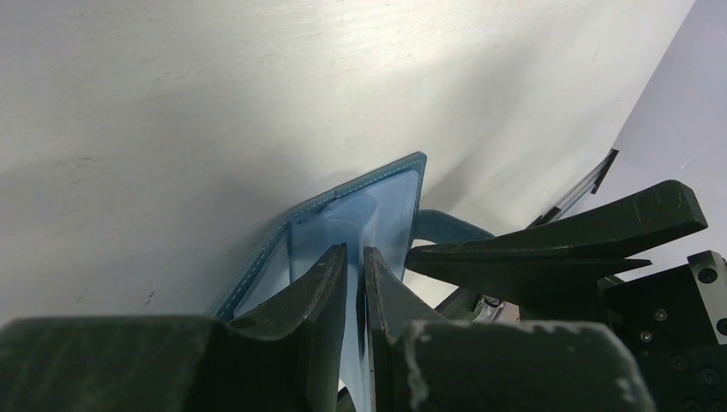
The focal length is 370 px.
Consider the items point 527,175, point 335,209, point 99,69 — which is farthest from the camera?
point 527,175

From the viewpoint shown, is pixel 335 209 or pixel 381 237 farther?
pixel 381 237

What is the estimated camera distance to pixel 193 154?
4.00 inches

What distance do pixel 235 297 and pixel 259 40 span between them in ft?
0.309

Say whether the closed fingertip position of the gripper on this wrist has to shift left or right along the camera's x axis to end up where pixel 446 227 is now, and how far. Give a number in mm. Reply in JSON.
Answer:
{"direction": "right", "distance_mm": 51}

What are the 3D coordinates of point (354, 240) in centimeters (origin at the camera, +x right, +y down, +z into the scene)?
(-0.6, 1.2, 15.2)

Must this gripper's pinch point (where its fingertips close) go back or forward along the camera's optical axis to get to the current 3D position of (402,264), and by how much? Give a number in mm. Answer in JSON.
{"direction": "forward", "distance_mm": 60}

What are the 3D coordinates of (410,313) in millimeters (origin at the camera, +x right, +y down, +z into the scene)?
(9, 22, 80)

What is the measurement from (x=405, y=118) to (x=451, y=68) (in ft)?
0.106

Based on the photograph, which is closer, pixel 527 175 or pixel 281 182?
pixel 281 182

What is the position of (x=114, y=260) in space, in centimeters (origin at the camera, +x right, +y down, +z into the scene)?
(-7.0, 1.4, 10.1)

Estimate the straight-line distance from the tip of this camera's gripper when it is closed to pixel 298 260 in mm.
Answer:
25

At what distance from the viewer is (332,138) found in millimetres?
137

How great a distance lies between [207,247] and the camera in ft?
0.400

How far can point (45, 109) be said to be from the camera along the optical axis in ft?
0.243

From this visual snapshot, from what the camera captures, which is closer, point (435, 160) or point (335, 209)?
point (335, 209)

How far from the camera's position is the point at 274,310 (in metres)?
0.081

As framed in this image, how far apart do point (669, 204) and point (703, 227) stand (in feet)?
0.045

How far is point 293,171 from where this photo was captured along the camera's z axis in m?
0.132

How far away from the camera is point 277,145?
12.1cm

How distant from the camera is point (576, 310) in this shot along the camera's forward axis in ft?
0.602

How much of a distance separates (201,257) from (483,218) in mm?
247

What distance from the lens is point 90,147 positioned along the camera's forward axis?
0.273 feet

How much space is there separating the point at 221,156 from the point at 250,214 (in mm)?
26

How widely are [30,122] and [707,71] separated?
0.712 meters

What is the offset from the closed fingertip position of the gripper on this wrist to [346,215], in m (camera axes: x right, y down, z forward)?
(-0.004, -0.015, 0.006)

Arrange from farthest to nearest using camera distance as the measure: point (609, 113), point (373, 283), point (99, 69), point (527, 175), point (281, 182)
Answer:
point (609, 113) → point (527, 175) → point (281, 182) → point (373, 283) → point (99, 69)
